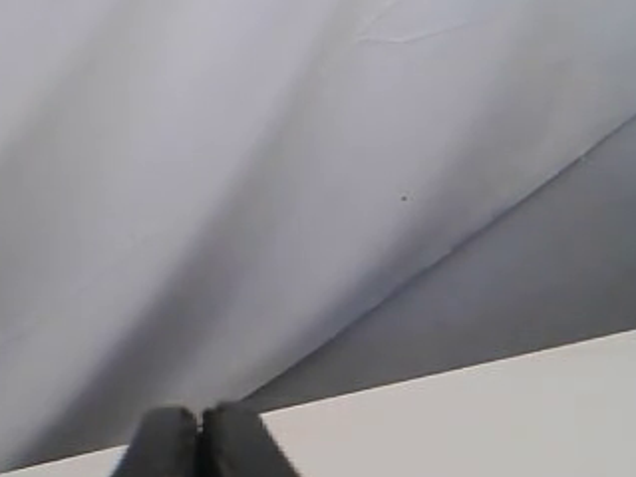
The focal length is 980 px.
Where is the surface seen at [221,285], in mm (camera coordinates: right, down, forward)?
(-71, 35, 720)

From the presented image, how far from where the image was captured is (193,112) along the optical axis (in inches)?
26.31

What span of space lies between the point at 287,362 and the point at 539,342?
0.197 meters

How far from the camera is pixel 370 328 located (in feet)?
2.513

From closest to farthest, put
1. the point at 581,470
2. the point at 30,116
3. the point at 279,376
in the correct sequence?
the point at 581,470, the point at 30,116, the point at 279,376

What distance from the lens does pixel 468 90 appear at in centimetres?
69.5

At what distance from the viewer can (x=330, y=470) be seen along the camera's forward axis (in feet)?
1.526

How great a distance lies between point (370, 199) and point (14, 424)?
318 millimetres

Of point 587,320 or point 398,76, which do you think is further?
point 587,320

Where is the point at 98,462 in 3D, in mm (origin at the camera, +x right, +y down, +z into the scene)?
(-121, 124, 529)

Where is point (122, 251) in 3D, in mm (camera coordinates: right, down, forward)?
(-141, 9, 695)

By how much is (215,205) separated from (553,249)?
25.6 cm

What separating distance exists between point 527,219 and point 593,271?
6.8 centimetres

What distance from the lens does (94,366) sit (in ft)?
2.371

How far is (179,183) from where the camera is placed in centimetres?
68.4

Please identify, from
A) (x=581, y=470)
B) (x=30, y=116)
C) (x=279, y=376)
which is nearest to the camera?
(x=581, y=470)

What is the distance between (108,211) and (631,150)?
377 millimetres

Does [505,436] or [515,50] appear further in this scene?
[515,50]

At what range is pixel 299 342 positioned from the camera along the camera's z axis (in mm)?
751

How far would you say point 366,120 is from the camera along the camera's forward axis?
27.21 inches

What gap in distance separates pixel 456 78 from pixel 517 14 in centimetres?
5.6

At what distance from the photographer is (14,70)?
25.02 inches

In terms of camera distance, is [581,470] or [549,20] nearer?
[581,470]
